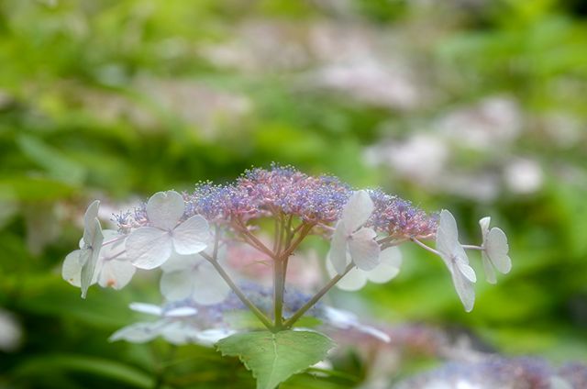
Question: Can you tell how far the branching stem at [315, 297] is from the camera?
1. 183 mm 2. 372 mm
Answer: 2. 372 mm

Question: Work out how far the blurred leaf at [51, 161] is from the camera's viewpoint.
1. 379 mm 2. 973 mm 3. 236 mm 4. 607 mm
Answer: 4. 607 mm

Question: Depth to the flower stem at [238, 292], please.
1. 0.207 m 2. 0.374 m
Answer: 2. 0.374 m

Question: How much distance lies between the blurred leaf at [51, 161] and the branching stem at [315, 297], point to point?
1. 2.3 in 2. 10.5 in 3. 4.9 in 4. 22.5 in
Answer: 2. 10.5 in

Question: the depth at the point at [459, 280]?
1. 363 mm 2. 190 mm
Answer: 1. 363 mm

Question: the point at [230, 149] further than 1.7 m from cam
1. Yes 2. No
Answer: 2. No

